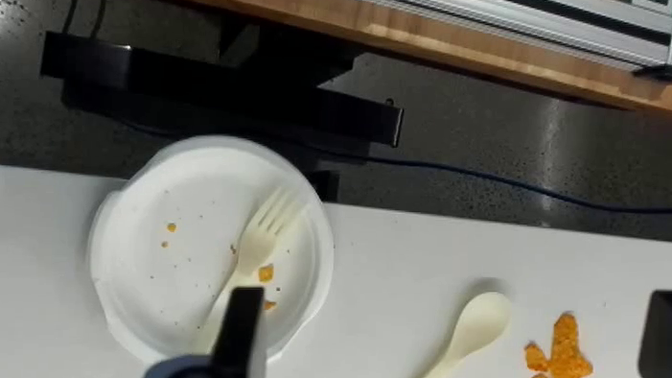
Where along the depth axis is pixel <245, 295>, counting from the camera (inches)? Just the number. 5.8
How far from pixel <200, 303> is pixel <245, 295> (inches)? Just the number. 12.1
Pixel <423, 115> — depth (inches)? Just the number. 49.6
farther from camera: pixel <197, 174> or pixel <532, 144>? pixel <532, 144>
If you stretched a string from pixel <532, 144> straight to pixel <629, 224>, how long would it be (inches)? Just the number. 10.3
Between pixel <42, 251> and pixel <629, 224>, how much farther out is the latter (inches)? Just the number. 37.7
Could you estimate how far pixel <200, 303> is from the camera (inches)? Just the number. 17.4
